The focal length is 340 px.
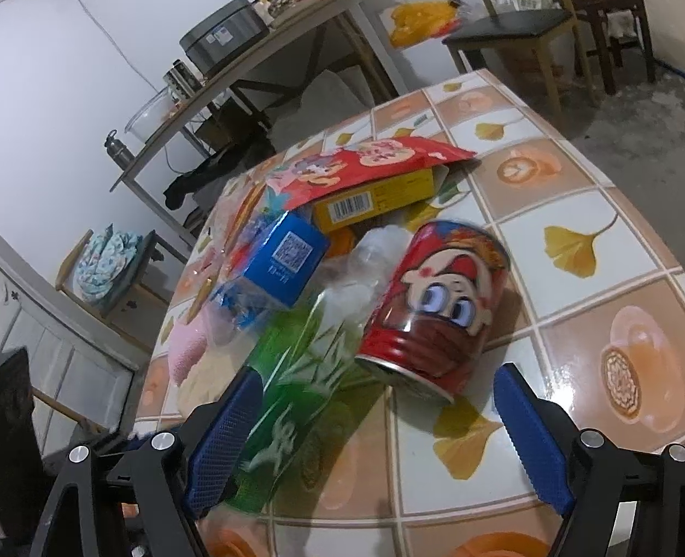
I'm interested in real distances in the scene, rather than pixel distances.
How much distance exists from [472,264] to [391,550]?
0.179m

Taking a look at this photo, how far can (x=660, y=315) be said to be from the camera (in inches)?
5.23

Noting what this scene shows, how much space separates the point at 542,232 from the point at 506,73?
1.419 metres

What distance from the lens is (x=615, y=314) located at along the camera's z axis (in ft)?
0.504

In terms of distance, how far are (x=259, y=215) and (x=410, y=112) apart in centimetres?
34.3

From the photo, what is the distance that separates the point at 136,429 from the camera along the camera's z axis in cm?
37.9

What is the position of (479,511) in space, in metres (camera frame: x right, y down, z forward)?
(0.071, 0.128, 0.140)

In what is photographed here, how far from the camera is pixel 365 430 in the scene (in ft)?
0.703

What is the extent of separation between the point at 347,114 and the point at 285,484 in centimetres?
153.6

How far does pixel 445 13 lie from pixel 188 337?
2.091 meters

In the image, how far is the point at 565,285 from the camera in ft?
0.614

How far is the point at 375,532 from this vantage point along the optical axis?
0.536 feet

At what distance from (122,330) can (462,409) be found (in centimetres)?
179.6

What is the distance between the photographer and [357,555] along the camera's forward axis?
0.159m

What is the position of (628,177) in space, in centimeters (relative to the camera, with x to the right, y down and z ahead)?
(83.2, -31.1, 68.6)

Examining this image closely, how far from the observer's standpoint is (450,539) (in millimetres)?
138

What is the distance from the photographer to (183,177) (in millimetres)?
1407

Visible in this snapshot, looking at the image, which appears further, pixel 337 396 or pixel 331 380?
pixel 337 396

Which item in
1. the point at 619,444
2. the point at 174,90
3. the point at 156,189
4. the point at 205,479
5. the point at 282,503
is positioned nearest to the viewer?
the point at 205,479

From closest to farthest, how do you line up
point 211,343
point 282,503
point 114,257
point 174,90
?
point 282,503 < point 211,343 < point 174,90 < point 114,257

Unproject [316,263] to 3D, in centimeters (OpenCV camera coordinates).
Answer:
(-1.6, -0.9, 20.1)

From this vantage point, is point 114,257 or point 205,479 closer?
point 205,479

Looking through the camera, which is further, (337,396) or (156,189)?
(156,189)
